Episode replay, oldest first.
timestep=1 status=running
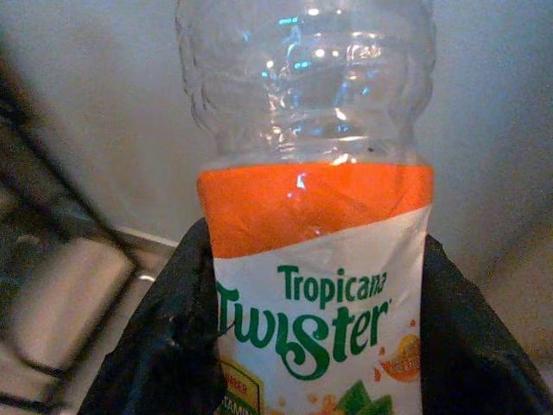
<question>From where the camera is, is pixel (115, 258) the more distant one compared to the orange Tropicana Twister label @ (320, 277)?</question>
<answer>yes</answer>
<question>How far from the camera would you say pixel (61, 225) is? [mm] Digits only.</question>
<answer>869</answer>
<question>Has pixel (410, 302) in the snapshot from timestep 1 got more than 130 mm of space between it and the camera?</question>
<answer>no</answer>
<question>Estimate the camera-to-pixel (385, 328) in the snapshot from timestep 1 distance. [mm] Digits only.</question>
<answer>63</answer>
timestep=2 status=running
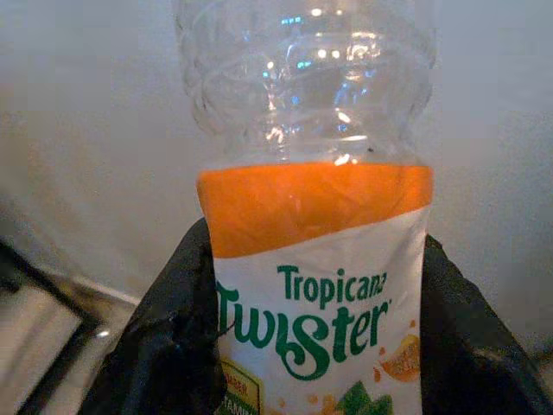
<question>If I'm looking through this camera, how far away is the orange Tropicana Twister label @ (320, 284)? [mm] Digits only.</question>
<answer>59</answer>
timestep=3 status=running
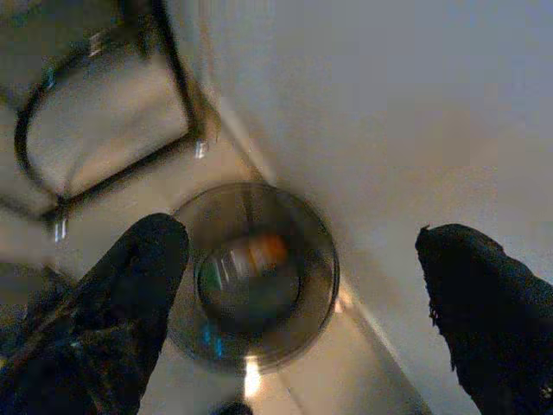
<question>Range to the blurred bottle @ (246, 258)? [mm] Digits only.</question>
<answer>661</answer>
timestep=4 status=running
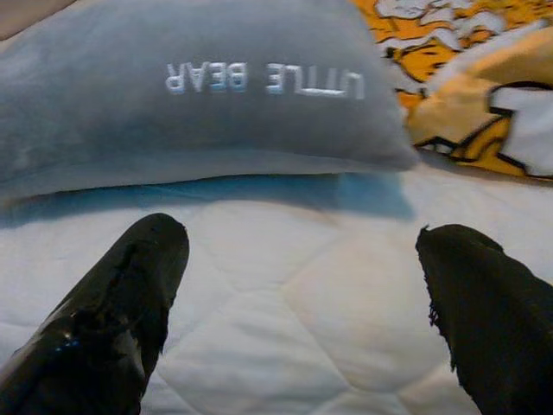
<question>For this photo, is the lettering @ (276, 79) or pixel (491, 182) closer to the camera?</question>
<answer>lettering @ (276, 79)</answer>
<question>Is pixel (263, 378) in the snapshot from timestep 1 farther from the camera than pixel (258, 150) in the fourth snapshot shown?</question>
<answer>no</answer>
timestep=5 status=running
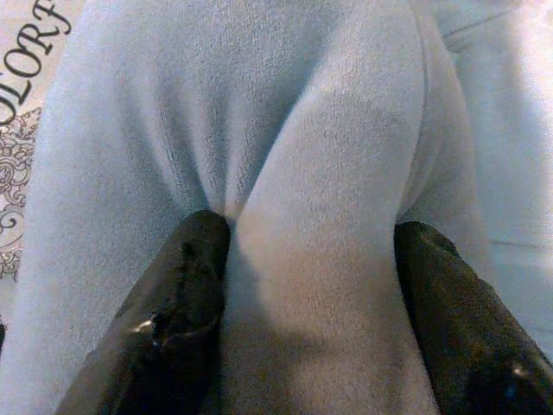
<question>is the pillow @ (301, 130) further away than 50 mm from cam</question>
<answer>yes</answer>
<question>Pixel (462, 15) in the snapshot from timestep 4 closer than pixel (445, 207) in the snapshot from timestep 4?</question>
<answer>no</answer>
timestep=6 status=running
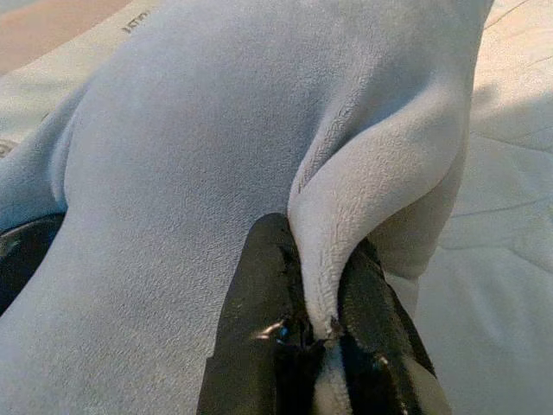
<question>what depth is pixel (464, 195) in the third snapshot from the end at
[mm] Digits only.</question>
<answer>312</answer>
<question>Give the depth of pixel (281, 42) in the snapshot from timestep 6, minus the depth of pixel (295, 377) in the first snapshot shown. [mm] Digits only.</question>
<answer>46</answer>
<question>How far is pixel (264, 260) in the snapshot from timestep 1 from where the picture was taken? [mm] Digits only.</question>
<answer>60</answer>
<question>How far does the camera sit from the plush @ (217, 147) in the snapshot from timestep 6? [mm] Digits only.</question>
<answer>103</answer>
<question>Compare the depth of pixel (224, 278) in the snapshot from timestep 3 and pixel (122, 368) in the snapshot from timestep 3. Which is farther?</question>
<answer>pixel (224, 278) in the snapshot from timestep 3</answer>
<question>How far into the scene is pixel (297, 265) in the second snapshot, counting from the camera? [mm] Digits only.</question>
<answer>59</answer>
